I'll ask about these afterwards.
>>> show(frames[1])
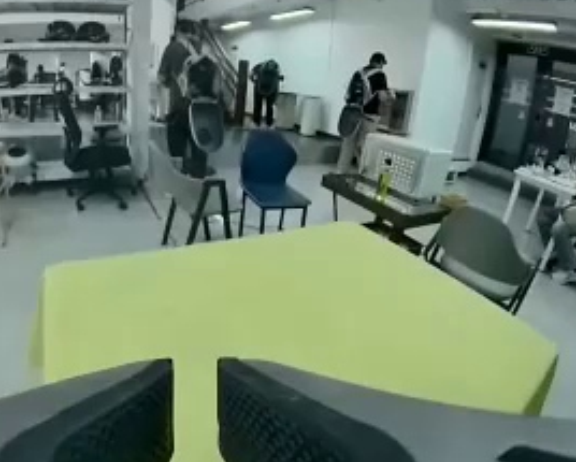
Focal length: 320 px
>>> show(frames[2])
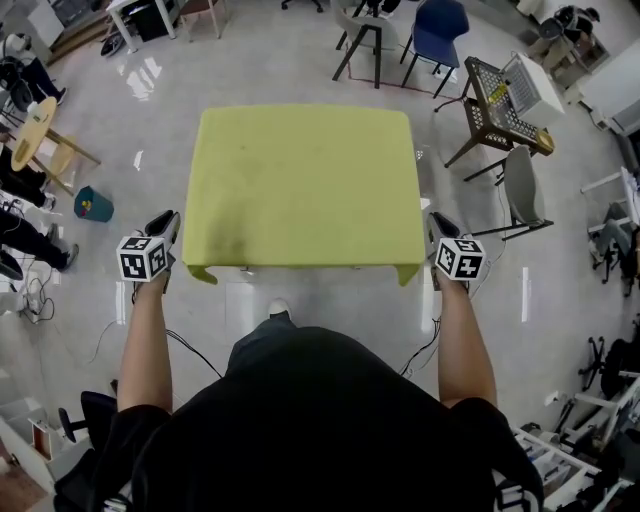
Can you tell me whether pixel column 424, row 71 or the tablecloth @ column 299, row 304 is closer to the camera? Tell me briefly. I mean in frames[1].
The nearer one is the tablecloth @ column 299, row 304.
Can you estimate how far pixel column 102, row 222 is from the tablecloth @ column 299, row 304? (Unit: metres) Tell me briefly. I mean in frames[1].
About 2.60 metres apart.
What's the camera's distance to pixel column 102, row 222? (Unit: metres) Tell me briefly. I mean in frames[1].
I'd say 2.63 metres.
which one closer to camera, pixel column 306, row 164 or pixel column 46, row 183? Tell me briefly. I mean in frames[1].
pixel column 46, row 183
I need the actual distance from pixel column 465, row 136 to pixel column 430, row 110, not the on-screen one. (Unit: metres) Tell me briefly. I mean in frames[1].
Best guess: 1.94 metres.
